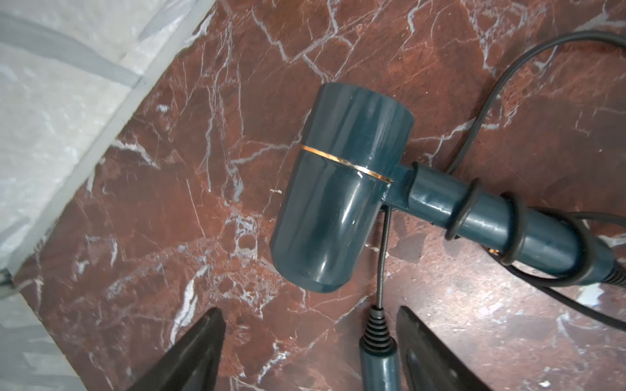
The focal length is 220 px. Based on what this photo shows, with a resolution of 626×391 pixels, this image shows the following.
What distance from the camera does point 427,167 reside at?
14.3cm

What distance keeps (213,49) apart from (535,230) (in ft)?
0.89

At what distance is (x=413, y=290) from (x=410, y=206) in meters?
0.09

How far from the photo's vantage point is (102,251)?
26.6 cm

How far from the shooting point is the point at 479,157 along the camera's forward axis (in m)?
0.17

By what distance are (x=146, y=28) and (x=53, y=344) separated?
0.48 m

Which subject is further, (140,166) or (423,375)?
(140,166)

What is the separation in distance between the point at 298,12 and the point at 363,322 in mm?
263

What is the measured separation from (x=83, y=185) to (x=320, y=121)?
304mm

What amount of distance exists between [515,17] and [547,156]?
0.10 metres

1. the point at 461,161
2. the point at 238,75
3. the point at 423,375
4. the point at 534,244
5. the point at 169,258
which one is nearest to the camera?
the point at 423,375

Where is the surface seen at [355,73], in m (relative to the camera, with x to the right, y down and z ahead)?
(0.036, -0.093, 0.179)

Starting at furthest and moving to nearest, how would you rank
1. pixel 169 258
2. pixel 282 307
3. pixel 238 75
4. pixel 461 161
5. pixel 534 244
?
pixel 169 258, pixel 282 307, pixel 238 75, pixel 461 161, pixel 534 244

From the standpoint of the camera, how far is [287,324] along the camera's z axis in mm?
224

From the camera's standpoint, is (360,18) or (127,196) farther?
(127,196)

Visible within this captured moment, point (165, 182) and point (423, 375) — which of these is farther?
point (165, 182)

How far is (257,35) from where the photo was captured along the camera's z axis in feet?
0.63

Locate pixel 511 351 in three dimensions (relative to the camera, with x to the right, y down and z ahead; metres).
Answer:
(0.166, 0.122, 0.181)

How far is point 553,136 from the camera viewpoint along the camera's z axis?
157 mm

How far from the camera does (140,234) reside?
25.0 centimetres

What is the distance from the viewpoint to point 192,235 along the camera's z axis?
235 mm

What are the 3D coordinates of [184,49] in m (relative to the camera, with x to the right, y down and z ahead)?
(-0.122, -0.130, 0.209)

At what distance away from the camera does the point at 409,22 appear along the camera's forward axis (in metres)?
0.17
